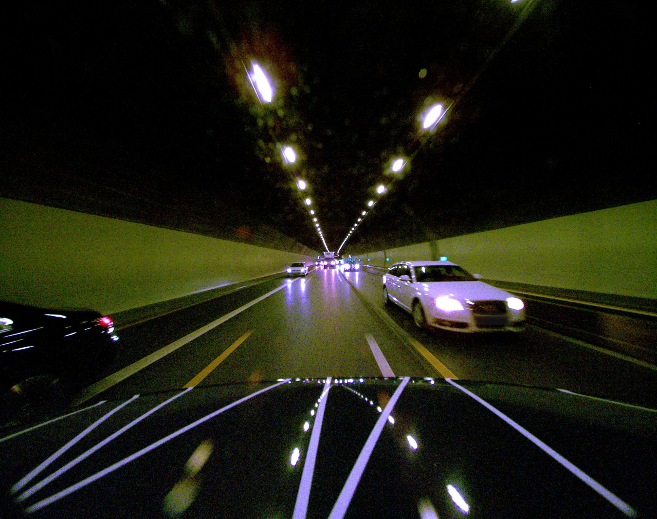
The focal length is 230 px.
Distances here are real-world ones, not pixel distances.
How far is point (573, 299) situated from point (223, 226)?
53.4 feet

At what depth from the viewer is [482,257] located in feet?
48.9

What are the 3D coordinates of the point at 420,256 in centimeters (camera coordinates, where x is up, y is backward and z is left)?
(66, -2541, -995)

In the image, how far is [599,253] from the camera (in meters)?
8.41

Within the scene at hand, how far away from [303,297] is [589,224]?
11482 mm

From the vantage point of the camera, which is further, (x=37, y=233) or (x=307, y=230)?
(x=307, y=230)

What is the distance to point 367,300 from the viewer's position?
9.25 meters

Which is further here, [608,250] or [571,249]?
[571,249]

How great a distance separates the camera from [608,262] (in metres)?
8.10

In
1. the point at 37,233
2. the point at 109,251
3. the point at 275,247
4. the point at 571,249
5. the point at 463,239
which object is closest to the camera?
the point at 37,233

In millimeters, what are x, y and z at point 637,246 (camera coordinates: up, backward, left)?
(494, -7360, -9800)

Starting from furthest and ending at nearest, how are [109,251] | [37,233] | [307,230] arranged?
[307,230], [109,251], [37,233]

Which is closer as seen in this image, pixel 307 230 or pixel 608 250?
pixel 608 250

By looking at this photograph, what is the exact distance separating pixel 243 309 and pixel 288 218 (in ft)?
55.4

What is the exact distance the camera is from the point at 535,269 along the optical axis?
36.0 feet

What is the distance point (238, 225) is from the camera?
610 inches

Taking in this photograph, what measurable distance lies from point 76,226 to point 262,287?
9.49m

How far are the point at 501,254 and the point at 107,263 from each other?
17.9 m

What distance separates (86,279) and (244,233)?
1085cm

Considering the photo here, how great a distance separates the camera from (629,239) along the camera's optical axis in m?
7.52

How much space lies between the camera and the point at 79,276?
6486 millimetres

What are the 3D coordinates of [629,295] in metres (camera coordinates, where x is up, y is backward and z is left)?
(-1.08, -7.39, -9.60)

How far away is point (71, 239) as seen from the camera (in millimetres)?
6207
